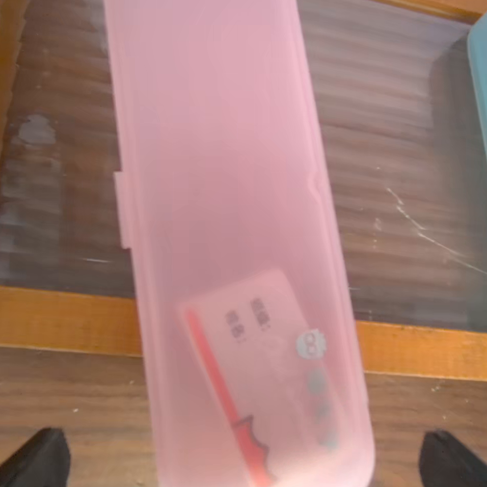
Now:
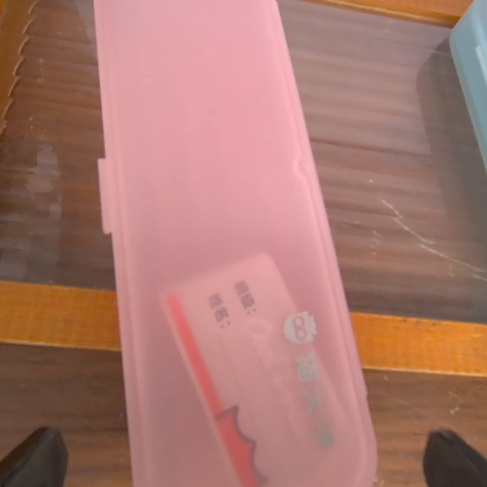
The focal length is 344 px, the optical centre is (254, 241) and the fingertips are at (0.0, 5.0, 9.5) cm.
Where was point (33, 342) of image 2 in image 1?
[54, 348]
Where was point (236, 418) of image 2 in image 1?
[251, 426]
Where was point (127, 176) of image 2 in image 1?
[144, 190]
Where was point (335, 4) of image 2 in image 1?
out of view
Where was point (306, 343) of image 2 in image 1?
[316, 359]
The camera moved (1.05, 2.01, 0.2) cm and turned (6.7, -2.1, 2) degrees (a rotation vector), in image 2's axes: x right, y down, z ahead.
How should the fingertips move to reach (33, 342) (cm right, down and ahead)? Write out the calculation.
Same point in image 1: (54, 348)
Lens distortion: small
Corrected for the turn = (54, 348) rotated by (-6.7, 2.1, -2) degrees = (67, 398)
Disparity in y = 398 - 342 = 56 px
Pixels from centre = 398 - 241 = 157 px
Depth = (focal length * move down - pixels from centre * move ahead) / disparity = (344 * 2.01 - 157 * 0.2) / 56 = (691.44 - 31.4) / 56 = 660.04 / 56 = 11.8 cm
Right of the camera ≈ -7.6 cm
Down from the camera ≈ 3.2 cm
From the fingertips = (right, down, depth) - fingertips = (-7.6, 3.2, 11.8) - (0.0, 5.0, 9.5) = (-7.6, -1.8, 2.3) cm
Between the fingers? no
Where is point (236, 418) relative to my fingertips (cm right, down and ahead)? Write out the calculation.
Same point in image 1: (251, 426)
Lens distortion: small
Corrected for the turn = (251, 426) rotated by (-6.7, 2.1, -2) degrees = (272, 482)
Disparity in y = 482 - 418 = 64 px
Pixels from centre = 482 - 241 = 241 px
Depth = (focal length * move down - pixels from centre * move ahead) / disparity = (344 * 2.01 - 241 * 0.2) / 64 = (691.44 - 48.2) / 64 = 643.24 / 64 = 10.1 cm
Right of the camera ≈ -0.5 cm
Down from the camera ≈ 4.8 cm
From the fingertips = (right, down, depth) - fingertips = (-0.5, 4.8, 10.1) - (0.0, 5.0, 9.5) = (-0.5, -0.2, 0.6) cm
Between the fingers? maybe
